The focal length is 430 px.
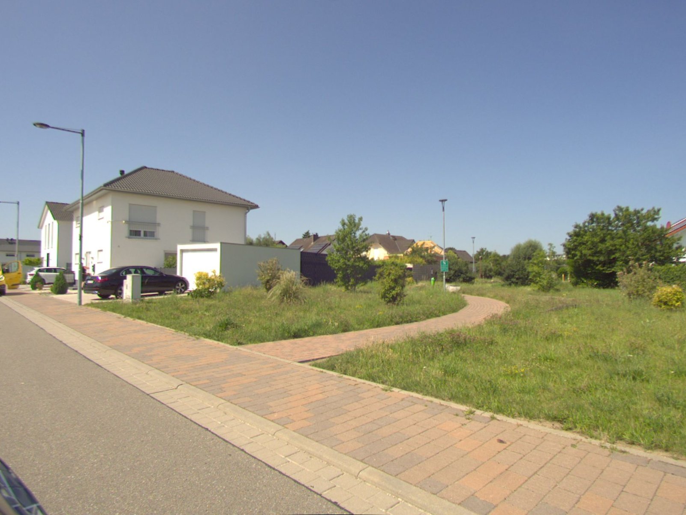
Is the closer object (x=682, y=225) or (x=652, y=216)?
(x=652, y=216)

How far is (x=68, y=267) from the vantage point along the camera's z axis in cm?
3340

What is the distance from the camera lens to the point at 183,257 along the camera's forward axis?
2324 centimetres

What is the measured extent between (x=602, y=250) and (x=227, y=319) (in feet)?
109

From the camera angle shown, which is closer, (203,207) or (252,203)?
(203,207)

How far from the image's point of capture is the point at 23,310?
14.9 meters

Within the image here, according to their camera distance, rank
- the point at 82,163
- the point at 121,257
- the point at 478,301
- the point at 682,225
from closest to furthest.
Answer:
the point at 82,163, the point at 478,301, the point at 121,257, the point at 682,225

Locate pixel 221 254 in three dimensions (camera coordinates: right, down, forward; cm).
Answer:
(-625, -16, 2179)

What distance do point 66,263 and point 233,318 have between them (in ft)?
111

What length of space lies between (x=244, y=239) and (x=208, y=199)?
3771mm

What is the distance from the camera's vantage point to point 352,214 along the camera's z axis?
23615 mm

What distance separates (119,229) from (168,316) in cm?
1633

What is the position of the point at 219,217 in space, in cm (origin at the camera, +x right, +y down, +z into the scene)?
(-849, -264, 2932)

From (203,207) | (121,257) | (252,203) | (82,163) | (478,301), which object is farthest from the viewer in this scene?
(252,203)

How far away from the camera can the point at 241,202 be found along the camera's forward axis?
3052 centimetres

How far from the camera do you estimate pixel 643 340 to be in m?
7.34

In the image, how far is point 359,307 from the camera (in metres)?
15.0

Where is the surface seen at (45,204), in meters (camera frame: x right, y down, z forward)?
(-27.89, -4.87, 39.58)

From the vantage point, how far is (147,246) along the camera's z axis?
26038mm

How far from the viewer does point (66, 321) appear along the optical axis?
11.3m

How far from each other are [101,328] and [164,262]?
1622cm

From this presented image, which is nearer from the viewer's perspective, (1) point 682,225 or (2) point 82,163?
(2) point 82,163

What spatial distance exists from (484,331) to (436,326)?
2.05 meters
